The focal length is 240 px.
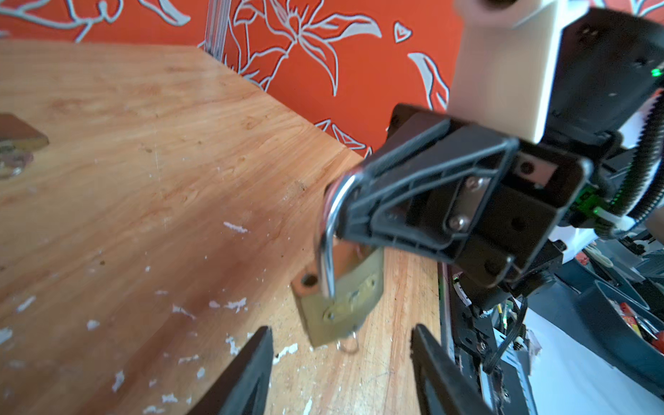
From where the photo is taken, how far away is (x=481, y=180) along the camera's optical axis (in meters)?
0.107

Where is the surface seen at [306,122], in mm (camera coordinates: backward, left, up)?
(-592, 62, 198)

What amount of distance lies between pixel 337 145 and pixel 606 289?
0.715 meters

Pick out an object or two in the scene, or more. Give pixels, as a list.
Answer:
- blocky brass padlock (348,309)

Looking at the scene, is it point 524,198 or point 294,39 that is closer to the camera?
point 524,198

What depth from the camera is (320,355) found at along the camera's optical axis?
0.789 feet

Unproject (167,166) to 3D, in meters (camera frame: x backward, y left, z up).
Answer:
(-0.316, 0.211, 0.050)

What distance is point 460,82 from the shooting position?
5.01 inches

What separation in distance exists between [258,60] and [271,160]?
0.397 m

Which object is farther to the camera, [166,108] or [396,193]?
[166,108]

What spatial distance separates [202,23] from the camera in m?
0.614

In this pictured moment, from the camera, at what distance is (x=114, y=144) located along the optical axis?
0.302m

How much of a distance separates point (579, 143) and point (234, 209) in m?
0.333

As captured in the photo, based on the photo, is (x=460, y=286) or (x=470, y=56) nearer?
(x=470, y=56)

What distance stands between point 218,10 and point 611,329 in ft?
3.671

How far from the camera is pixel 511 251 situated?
0.383ft

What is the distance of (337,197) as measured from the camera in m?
0.078

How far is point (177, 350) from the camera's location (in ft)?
0.650
